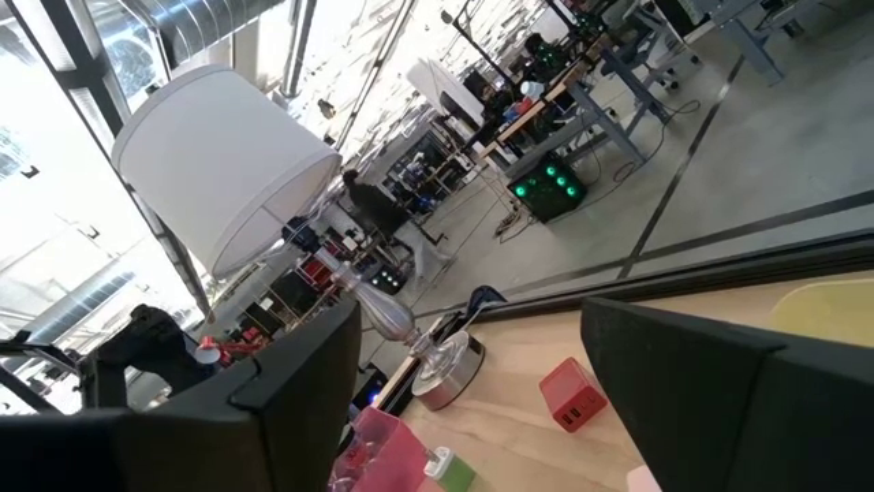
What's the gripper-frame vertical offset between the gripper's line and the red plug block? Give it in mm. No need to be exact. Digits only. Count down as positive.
209
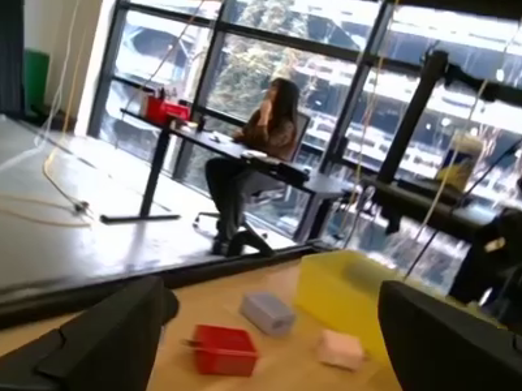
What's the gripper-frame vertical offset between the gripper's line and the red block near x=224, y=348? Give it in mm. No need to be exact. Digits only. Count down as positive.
194
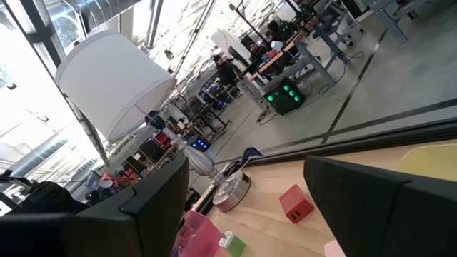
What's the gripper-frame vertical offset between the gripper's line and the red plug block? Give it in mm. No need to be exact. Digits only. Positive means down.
208
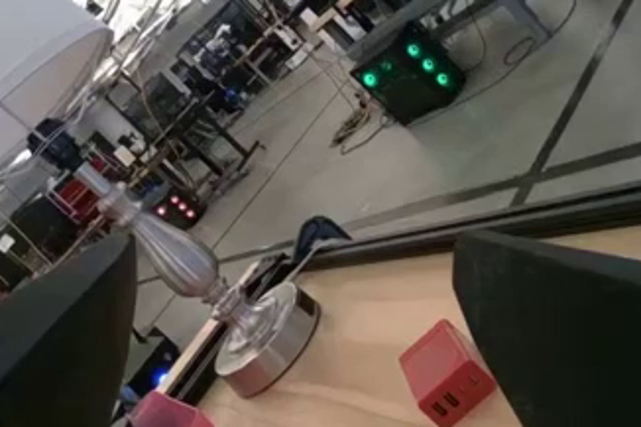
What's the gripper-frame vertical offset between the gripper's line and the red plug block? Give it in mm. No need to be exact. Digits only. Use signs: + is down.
211
